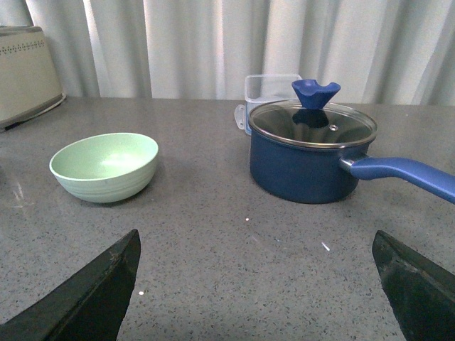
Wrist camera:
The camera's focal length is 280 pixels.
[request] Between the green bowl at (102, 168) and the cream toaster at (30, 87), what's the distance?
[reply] They're about 405 millimeters apart.
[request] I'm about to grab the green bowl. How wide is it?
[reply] 127 millimeters
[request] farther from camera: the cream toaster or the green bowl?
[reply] The cream toaster is deeper.
